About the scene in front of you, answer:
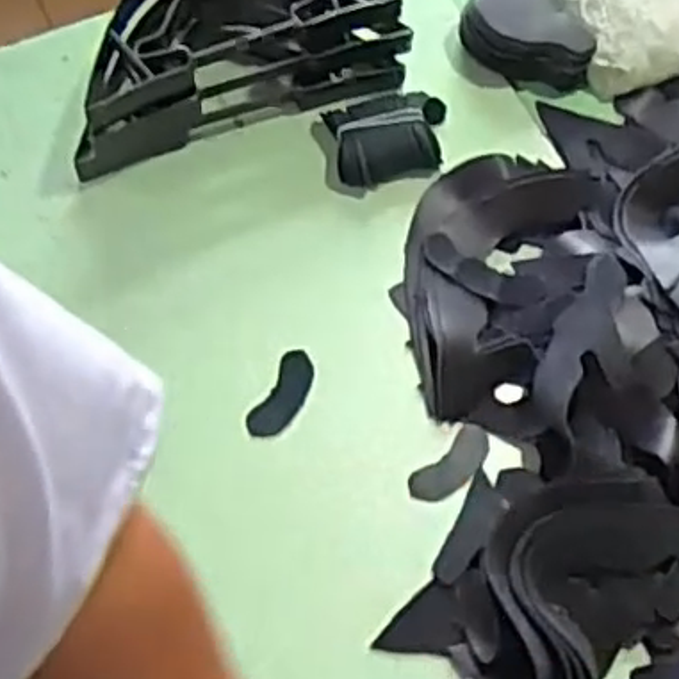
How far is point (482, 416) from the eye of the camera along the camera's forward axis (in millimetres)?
792

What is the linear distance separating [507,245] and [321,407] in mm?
208

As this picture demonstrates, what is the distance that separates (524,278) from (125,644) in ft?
1.620

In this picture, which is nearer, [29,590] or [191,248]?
[29,590]

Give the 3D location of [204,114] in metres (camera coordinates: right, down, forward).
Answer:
(-0.113, -0.189, 0.856)

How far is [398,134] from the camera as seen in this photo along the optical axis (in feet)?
2.815

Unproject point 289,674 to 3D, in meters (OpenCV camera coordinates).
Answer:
(-0.033, 0.228, 0.726)

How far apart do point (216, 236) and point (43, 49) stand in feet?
0.769

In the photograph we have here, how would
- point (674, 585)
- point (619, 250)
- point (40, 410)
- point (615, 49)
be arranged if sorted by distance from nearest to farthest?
point (40, 410), point (674, 585), point (619, 250), point (615, 49)

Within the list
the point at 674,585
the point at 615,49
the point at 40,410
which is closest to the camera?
the point at 40,410

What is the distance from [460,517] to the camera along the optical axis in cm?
76.0

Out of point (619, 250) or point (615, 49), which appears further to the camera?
point (615, 49)

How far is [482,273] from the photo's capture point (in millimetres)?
826

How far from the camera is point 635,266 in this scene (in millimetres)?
799

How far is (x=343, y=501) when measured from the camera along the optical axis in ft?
2.508

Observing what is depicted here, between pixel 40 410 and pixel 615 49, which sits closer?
pixel 40 410

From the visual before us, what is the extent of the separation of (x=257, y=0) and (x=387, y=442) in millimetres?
381

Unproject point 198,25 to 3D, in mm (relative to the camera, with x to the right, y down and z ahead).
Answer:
(-116, -259, 836)

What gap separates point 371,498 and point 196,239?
0.250m

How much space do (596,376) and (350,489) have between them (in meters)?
0.203

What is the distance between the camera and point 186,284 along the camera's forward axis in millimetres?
814

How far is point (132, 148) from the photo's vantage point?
852 millimetres

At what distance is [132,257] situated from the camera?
82.3cm
